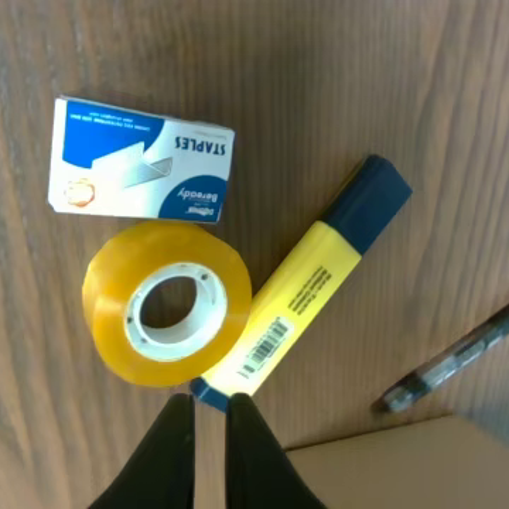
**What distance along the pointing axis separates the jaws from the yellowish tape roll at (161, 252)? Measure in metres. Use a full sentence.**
The approach depth from the fingertips to the yellowish tape roll at (161, 252) is about 0.056 metres.

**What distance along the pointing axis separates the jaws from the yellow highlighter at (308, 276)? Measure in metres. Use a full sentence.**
The approach depth from the fingertips to the yellow highlighter at (308, 276) is about 0.080 metres.

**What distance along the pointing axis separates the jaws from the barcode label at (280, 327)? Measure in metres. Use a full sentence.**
The approach depth from the fingertips to the barcode label at (280, 327) is about 0.074 metres.

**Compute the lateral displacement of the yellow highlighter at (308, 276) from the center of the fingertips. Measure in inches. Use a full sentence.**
To be in line with the yellow highlighter at (308, 276), the fingertips should slide 1.5 inches right.

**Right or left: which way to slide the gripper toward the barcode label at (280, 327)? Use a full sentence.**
Relative to the gripper, the barcode label at (280, 327) is on the right.

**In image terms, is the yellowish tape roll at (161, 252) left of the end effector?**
yes

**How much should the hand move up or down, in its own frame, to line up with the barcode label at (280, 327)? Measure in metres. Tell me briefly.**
Move the gripper 0.029 metres down.

